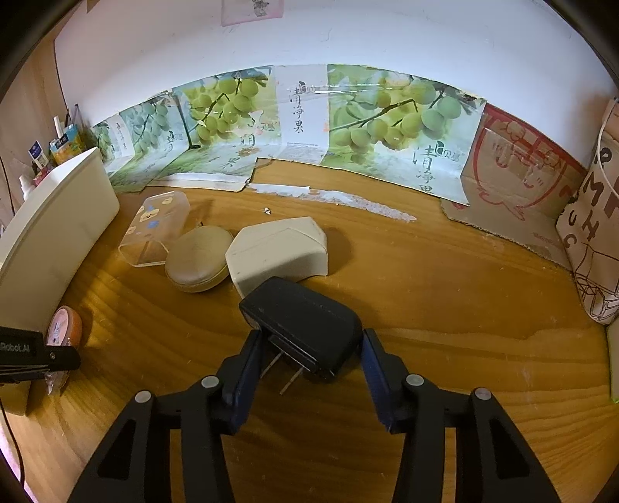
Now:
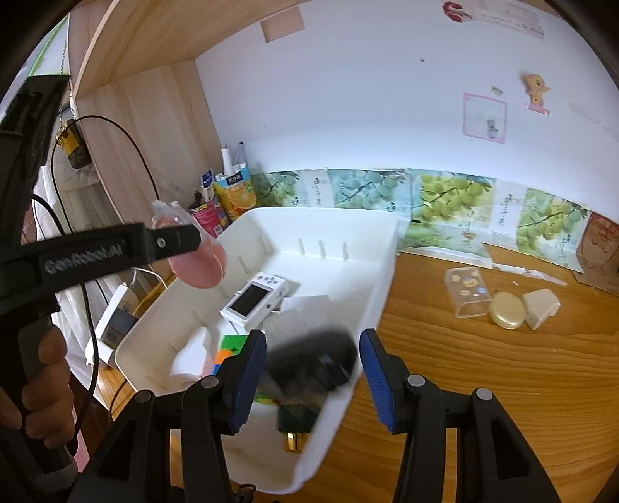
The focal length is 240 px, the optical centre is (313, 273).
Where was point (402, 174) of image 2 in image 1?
[165, 96]
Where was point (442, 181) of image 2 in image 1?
[206, 91]
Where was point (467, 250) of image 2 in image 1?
[222, 170]
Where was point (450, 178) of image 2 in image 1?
[214, 84]
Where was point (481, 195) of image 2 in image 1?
[257, 94]
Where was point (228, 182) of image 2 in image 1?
[57, 146]
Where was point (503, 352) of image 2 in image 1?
[161, 330]
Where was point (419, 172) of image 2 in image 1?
[182, 88]
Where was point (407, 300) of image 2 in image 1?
[108, 246]
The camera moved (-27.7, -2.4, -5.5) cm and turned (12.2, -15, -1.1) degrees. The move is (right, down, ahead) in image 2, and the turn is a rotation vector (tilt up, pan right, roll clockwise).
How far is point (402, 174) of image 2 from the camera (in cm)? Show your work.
Match in image 1: (165, 96)
Lens distortion: too large to triangulate
Estimated depth ≈ 35.6 cm
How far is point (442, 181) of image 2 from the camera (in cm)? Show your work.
Match in image 1: (206, 91)
Lens distortion: too large to triangulate
Estimated depth ≈ 33.5 cm
